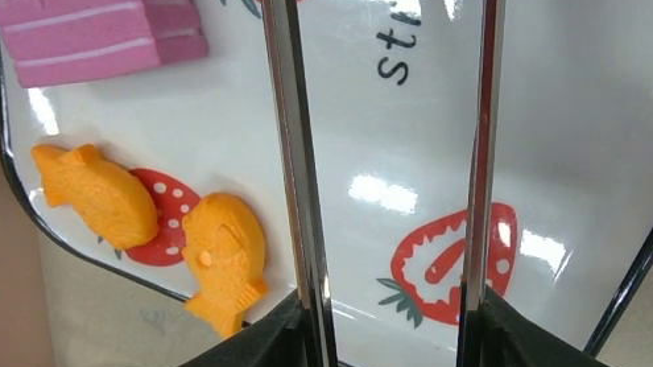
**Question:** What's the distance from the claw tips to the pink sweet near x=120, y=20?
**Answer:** about 5.0 in

